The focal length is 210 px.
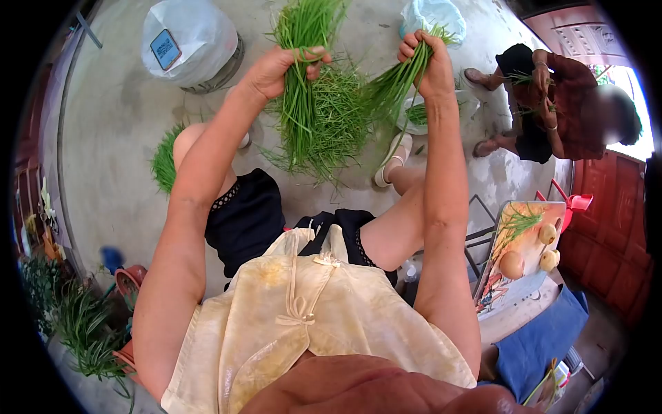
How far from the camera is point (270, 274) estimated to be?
0.28 m

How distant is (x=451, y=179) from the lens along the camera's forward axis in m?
0.31

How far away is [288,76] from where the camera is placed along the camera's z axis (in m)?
0.27

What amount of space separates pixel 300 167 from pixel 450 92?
0.64 metres

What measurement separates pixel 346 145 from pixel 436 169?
0.52 meters

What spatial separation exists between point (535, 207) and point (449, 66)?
497 mm

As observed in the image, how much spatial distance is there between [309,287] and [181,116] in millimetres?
862

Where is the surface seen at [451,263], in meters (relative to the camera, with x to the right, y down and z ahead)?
(0.164, 0.086, 0.256)

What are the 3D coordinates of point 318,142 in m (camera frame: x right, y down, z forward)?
(-0.058, -0.225, 0.776)

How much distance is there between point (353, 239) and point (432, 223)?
0.21 metres

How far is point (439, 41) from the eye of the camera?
213 mm

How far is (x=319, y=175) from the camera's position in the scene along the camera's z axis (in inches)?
32.53

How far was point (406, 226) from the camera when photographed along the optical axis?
0.43m

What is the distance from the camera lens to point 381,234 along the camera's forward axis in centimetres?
47.3

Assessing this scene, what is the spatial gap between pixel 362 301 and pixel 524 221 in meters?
0.52

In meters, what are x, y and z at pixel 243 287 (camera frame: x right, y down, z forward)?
(-0.101, 0.095, 0.210)

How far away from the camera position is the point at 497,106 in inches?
32.55

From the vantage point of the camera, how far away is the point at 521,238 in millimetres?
422
